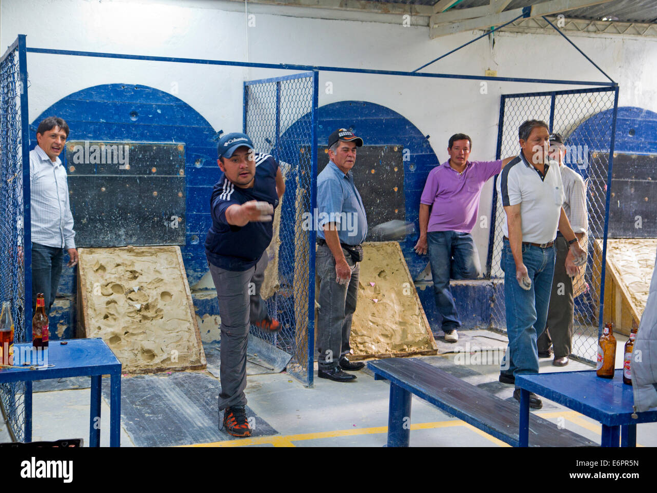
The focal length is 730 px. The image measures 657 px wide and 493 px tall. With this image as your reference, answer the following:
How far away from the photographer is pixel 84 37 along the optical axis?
22.9 feet

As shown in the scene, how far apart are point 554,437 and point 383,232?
4652mm

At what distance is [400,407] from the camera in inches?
191

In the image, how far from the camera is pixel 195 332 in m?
6.99

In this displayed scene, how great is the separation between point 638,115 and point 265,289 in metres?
5.54

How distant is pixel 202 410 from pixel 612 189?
6136 mm

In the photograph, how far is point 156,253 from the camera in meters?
7.40

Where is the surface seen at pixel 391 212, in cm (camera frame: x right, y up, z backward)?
(72, 38, -826)

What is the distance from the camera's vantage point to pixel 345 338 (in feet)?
23.0

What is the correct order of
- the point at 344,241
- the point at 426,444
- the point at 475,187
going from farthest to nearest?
the point at 475,187
the point at 344,241
the point at 426,444

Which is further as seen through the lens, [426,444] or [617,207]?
[617,207]

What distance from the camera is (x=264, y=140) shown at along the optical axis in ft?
24.6

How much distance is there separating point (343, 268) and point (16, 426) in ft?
9.33

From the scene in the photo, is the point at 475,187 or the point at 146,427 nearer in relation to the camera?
the point at 146,427

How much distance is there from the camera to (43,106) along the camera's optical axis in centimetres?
692

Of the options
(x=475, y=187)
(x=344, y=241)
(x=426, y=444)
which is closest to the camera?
(x=426, y=444)

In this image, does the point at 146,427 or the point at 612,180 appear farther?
the point at 612,180

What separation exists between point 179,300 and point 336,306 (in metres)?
1.69

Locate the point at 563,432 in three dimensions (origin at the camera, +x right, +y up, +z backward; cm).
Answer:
(126, -100, -390)

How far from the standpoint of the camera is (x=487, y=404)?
14.2ft

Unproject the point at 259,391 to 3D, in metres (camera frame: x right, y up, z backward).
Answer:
(-0.59, -1.26, -6.28)

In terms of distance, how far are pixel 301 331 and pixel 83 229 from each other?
93.0 inches
